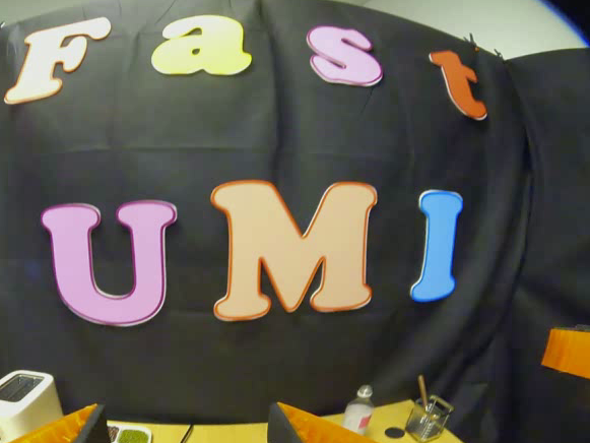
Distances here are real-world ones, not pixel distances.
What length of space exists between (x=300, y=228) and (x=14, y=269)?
2.089 ft

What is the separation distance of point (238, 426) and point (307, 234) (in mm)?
530

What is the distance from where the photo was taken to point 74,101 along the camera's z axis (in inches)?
22.06

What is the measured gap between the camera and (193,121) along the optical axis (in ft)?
2.012

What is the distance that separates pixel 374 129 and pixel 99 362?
2.780 feet

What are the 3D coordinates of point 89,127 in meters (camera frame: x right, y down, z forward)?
(-0.411, -0.247, 0.564)

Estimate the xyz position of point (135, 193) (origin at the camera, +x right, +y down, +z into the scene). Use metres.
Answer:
(-0.305, -0.069, 0.577)

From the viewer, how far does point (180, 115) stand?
0.608m

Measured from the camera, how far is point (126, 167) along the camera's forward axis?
57.5 cm

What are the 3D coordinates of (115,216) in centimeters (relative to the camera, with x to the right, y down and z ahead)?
(-34.9, -1.8, 56.8)

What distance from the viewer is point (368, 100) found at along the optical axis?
704 mm

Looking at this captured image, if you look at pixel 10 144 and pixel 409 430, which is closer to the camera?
pixel 10 144

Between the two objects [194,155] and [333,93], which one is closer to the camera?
[194,155]

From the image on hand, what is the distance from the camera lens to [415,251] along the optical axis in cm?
72.1

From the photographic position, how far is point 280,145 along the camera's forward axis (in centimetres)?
64.8

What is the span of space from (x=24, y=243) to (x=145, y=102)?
0.446 metres

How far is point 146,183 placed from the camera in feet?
1.911

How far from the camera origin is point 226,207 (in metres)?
0.605

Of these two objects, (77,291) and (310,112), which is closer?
(77,291)

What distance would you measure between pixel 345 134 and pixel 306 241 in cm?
27.5

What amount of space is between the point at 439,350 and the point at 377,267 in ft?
1.131
